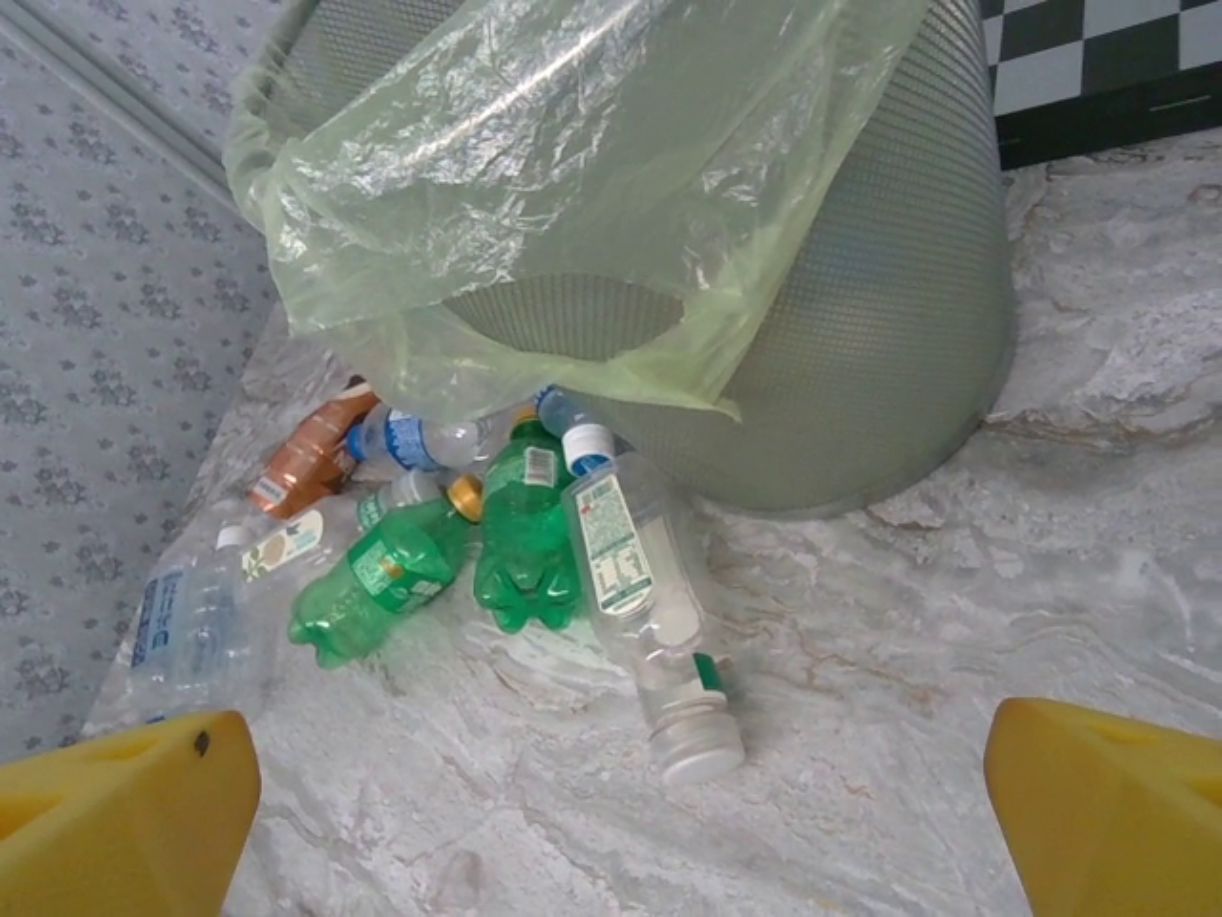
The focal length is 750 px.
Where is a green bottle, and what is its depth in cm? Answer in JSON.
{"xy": [409, 554], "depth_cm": 47.4}
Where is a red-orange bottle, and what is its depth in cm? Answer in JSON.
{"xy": [312, 467], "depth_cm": 59.7}
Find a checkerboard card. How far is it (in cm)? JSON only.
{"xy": [1089, 65], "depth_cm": 37.5}
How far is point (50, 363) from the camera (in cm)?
74.6
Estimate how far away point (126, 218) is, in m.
0.820
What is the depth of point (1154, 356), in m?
0.334
